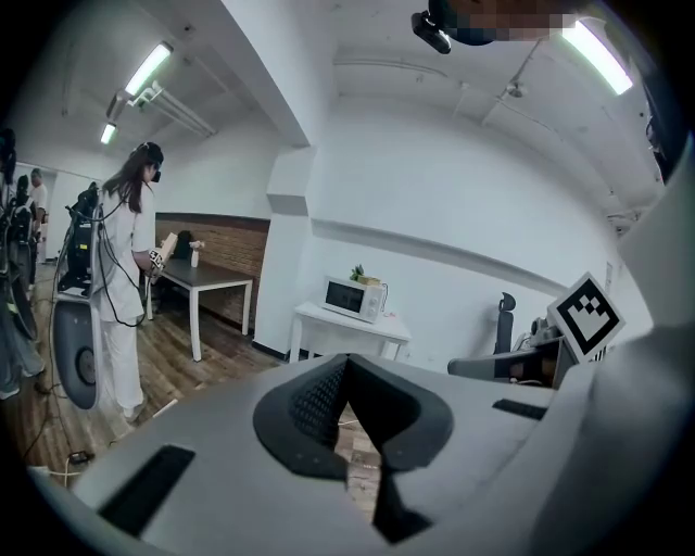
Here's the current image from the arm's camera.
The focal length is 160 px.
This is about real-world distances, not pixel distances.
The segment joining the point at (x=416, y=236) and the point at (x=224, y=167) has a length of 2.59m.
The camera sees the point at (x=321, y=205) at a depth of 1.48m.
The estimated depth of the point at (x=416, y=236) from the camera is 1.36m.
